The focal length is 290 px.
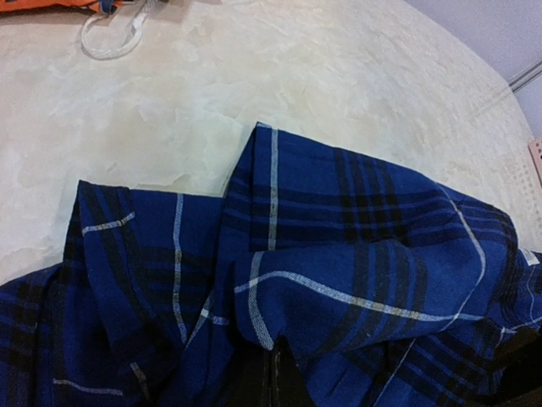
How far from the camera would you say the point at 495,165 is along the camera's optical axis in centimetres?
31.1

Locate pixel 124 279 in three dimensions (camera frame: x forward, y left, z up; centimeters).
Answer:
(10.0, 5.7, -3.1)

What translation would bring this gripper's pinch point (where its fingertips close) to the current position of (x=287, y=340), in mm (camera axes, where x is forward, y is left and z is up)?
(-6, -6, 7)

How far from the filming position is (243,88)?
0.187 meters

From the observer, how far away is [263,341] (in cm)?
8.6

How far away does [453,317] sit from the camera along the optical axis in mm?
114

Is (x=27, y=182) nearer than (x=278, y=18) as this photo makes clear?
Yes

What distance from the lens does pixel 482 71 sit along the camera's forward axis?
0.465 meters

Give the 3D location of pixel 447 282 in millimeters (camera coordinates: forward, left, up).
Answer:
(115, -85, -40)

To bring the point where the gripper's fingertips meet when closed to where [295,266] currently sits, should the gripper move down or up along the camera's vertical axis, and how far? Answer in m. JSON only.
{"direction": "up", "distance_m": 0.030}

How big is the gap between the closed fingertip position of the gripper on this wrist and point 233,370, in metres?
0.024

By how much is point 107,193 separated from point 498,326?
24.2 cm

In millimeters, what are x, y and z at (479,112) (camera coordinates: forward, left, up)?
(354, -330, 136)

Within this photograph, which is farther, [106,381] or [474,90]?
[474,90]

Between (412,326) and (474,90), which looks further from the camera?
(474,90)

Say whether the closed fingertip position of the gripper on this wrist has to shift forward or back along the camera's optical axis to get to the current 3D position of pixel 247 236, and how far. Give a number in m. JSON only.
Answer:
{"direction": "forward", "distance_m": 0.040}

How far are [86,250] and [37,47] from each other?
0.539ft

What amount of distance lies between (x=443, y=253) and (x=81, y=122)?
0.210 meters

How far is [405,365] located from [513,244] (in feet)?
0.335

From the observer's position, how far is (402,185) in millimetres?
173

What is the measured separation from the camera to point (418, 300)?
0.104m

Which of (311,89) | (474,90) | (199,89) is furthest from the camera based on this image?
(474,90)

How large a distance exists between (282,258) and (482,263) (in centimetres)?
11.2

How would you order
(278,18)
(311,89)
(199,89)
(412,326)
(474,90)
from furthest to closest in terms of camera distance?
(474,90) > (278,18) > (311,89) > (199,89) > (412,326)

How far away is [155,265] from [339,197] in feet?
0.342

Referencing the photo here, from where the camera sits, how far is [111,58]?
15.8 centimetres

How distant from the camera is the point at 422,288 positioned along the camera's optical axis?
107mm
